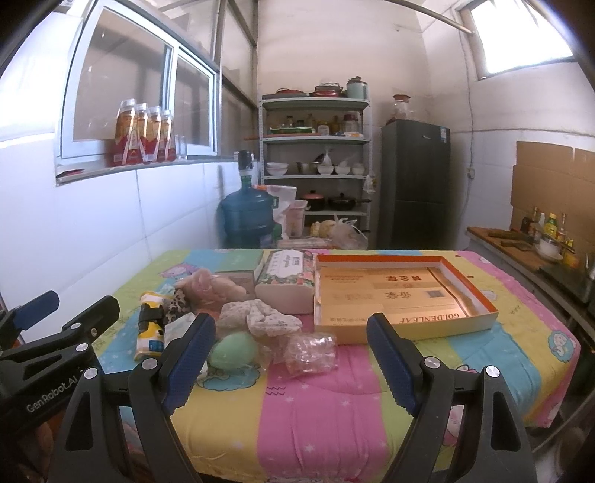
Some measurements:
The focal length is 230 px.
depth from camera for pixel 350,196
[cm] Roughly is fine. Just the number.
222
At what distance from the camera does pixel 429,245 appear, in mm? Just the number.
1916
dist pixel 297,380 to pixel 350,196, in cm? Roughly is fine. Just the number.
219
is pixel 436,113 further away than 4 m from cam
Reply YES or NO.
NO
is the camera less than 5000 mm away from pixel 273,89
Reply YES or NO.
YES
